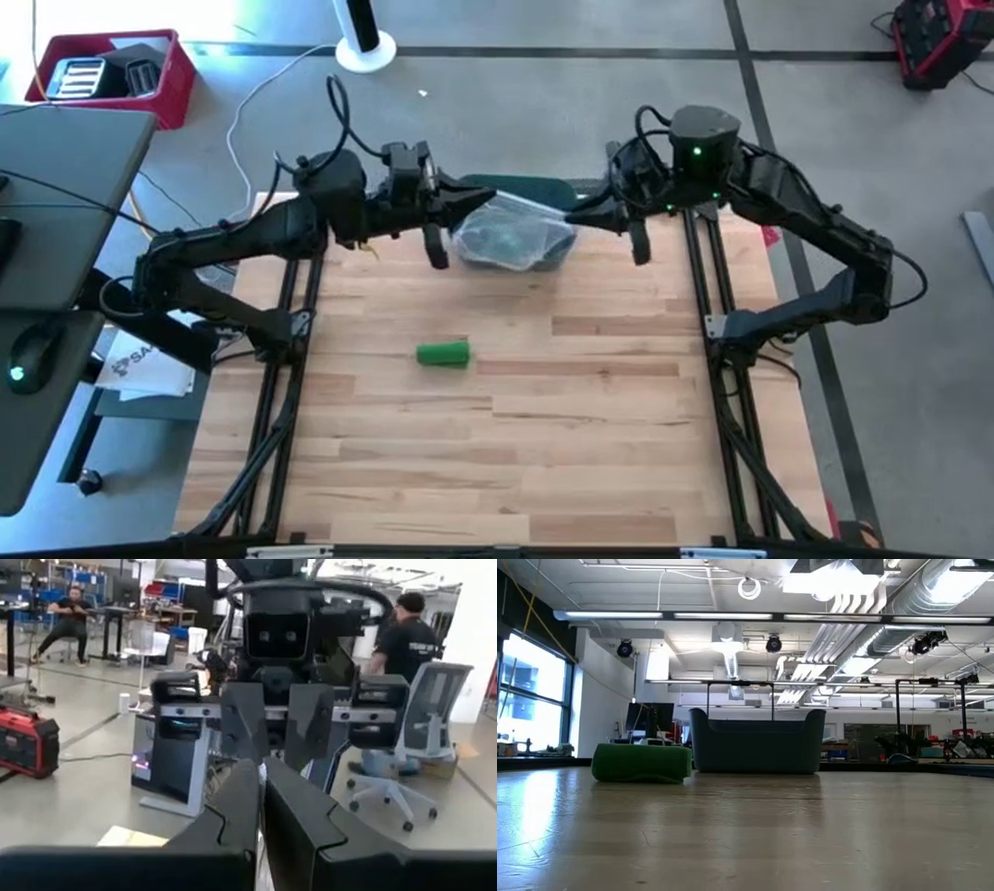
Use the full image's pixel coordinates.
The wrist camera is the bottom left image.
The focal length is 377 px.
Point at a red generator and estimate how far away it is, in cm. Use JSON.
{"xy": [22, 740], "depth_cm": 251.1}
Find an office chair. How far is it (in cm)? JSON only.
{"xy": [408, 748], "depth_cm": 262.8}
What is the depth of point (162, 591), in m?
5.340
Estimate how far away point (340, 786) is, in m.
3.066
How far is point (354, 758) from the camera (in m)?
3.505
